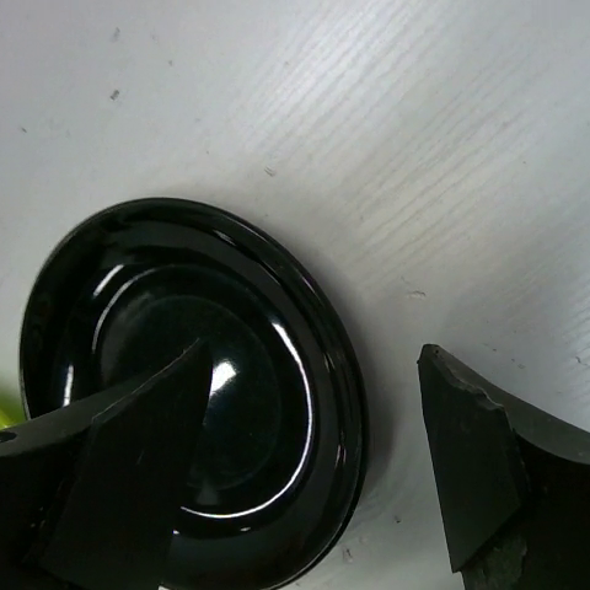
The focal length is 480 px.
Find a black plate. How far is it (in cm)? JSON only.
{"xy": [155, 275], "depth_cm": 18.1}
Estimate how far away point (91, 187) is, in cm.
19.1
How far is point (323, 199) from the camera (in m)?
0.159
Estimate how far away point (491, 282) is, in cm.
14.5
